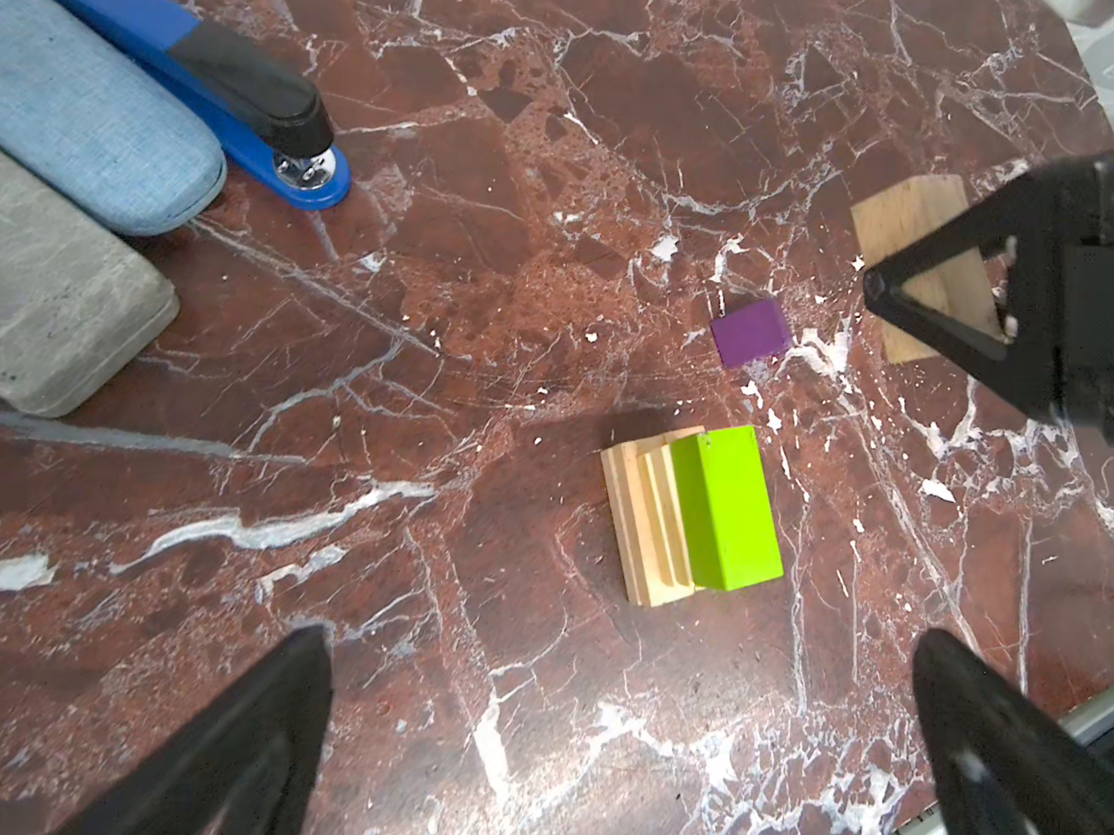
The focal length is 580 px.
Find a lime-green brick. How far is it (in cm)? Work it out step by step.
Pixel: (730, 533)
Edge pixels: (683, 518), (768, 501)
Size in pixels = sqrt((768 - 683)^2 + (518 - 501)^2) = 87 px
Physical size: about 3.7 cm
Depth = focal length * physical size / size in pixels = 580 * 3.7 / 87 = 24.7 cm
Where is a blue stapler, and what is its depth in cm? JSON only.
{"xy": [256, 101], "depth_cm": 24.8}
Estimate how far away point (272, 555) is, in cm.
25.7
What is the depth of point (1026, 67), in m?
0.584
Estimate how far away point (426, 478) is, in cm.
28.7
